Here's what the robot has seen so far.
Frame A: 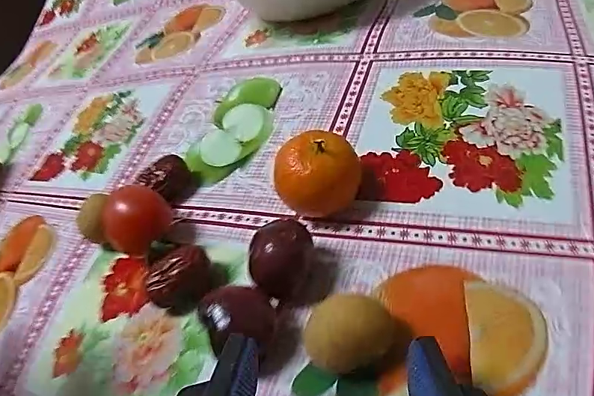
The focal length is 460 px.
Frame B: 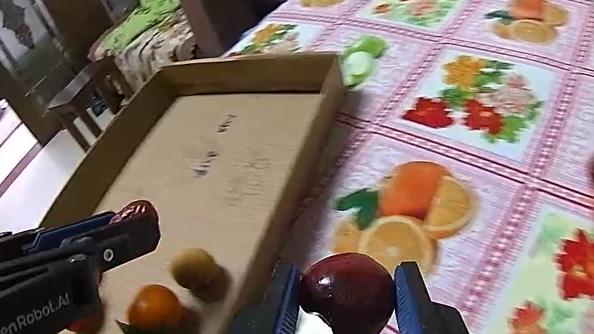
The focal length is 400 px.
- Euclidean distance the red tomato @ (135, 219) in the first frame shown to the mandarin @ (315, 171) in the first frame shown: 8.2 cm.
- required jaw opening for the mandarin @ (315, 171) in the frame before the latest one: 3.6 cm.
